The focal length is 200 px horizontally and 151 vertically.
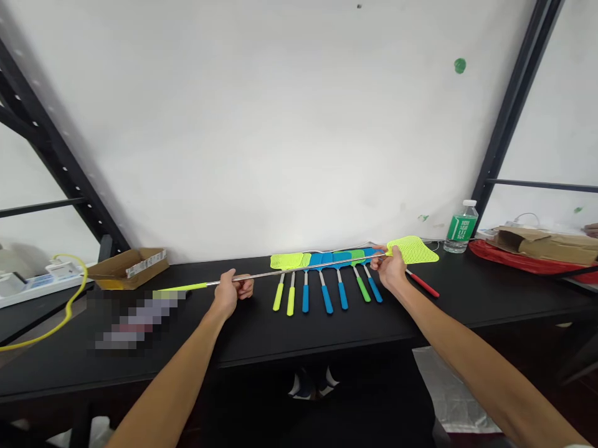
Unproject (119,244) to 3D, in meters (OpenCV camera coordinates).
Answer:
(-0.523, 0.080, 0.671)

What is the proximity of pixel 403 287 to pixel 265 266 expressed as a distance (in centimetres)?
40.2

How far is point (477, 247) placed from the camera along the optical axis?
22.36 inches

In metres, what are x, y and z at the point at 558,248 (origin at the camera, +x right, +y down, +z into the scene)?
(0.646, 0.081, 0.408)

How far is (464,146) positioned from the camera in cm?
53.1

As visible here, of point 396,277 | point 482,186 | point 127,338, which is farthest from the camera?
point 482,186

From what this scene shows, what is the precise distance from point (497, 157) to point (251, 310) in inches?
34.48

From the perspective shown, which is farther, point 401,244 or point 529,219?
point 529,219

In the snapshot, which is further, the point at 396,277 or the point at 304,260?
the point at 304,260

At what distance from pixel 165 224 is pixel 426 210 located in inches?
33.61

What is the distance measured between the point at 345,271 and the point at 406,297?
0.199 meters

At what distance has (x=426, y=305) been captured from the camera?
1.091 feet

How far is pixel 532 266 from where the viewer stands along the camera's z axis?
44.3cm

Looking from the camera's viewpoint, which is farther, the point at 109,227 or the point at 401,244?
the point at 109,227

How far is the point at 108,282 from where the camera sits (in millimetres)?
574

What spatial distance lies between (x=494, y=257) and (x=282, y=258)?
0.658 metres

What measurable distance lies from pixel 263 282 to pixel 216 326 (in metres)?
0.172

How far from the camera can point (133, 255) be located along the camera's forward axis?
68.3cm

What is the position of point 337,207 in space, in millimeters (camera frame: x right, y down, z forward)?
(131, -71, 647)

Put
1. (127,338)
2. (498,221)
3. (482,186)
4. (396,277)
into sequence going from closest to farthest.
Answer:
1. (396,277)
2. (127,338)
3. (482,186)
4. (498,221)

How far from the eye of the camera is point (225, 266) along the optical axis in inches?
26.42

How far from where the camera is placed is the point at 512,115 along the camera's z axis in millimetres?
467

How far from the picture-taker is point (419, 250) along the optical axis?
45.0cm
